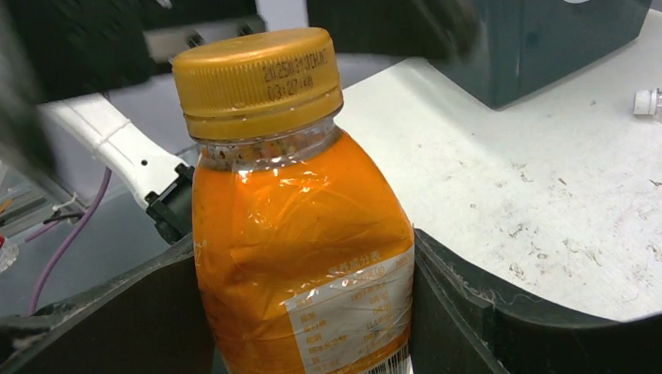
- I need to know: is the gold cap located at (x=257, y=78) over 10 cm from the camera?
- Nope.
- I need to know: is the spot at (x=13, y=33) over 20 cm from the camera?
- Nope.
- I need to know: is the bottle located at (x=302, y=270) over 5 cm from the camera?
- Yep.
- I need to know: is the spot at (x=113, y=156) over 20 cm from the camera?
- Yep.
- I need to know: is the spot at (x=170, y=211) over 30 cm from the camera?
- Yep.
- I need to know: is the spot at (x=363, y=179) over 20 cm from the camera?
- Nope.
